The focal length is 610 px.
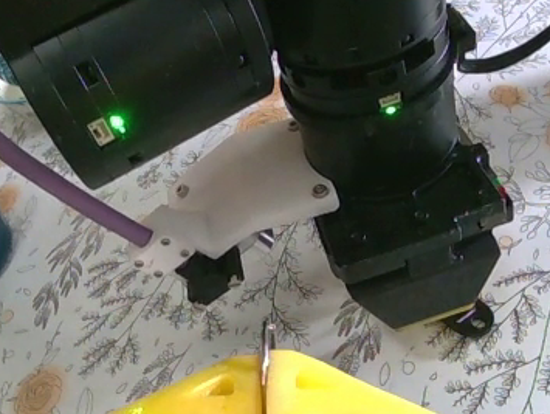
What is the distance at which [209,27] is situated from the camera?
0.15 metres

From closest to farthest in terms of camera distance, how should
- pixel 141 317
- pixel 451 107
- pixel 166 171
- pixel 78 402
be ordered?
1. pixel 451 107
2. pixel 78 402
3. pixel 141 317
4. pixel 166 171

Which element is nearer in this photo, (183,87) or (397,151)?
(183,87)

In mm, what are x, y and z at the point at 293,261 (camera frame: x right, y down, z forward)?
(10, 30, 341)

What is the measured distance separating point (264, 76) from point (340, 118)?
0.04 m

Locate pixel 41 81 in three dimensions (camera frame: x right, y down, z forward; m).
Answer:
(-0.055, -0.029, 0.137)

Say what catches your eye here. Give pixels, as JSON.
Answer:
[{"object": "thin silvery wire", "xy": [265, 337]}]

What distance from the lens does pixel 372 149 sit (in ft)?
0.65

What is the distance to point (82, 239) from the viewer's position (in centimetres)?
39.3

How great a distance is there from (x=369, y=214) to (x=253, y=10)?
0.09m

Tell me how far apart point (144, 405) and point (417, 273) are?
0.558ft

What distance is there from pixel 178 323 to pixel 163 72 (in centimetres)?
21.0

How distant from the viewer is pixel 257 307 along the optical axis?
0.33 meters

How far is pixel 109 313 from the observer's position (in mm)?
347

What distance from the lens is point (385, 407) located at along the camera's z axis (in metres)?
0.07

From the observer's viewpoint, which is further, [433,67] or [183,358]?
[183,358]

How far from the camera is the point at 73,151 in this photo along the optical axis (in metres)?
0.15

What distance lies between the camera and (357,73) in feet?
0.57
